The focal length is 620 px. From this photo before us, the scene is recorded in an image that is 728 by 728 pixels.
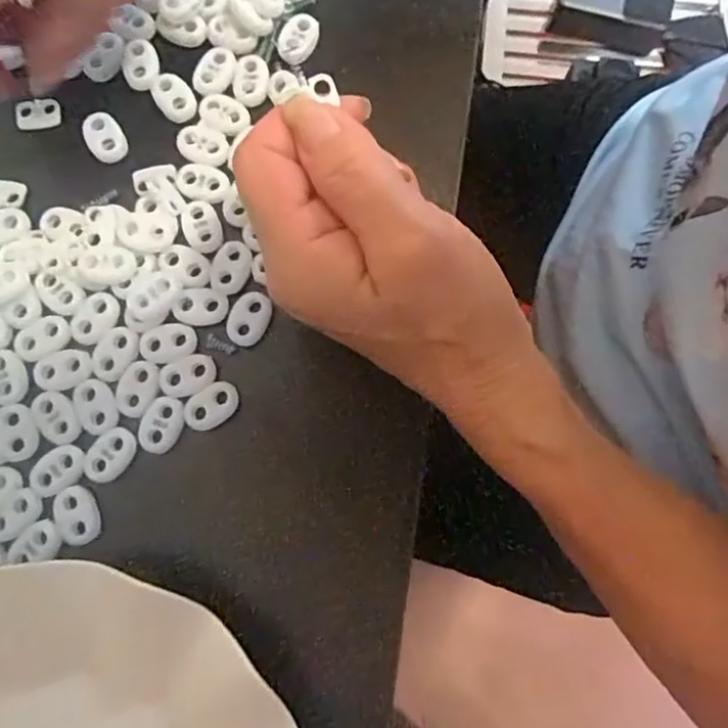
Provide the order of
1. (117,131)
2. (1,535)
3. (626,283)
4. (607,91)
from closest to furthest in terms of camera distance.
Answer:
1. (1,535)
2. (117,131)
3. (626,283)
4. (607,91)

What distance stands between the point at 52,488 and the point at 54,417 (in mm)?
27

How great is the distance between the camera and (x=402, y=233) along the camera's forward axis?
0.173 meters

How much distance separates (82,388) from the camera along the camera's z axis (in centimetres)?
24.7

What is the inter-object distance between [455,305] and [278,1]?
17.2 centimetres

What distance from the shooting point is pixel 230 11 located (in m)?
0.270

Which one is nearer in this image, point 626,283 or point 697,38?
point 626,283

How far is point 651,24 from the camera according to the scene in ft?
2.349

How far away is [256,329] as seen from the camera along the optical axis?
0.252 m

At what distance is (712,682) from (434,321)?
6.54 inches

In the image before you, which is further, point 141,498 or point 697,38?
point 697,38

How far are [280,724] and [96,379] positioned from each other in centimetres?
14.5

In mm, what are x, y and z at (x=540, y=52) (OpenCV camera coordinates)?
(218, -384, 762)

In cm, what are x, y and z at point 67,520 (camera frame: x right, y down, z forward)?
(-11.3, 6.0, 23.9)

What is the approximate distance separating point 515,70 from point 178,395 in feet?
2.265

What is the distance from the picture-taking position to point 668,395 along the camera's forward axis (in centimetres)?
28.8

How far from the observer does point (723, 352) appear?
0.768 feet

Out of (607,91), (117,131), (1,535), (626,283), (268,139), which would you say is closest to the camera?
(268,139)

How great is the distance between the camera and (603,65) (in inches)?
27.24

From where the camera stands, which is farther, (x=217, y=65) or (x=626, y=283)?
(x=626, y=283)

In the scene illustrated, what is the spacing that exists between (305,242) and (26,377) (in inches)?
5.53

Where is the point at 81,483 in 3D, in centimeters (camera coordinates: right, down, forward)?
(-10.9, 4.6, 24.2)

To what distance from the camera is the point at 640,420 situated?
0.960 ft
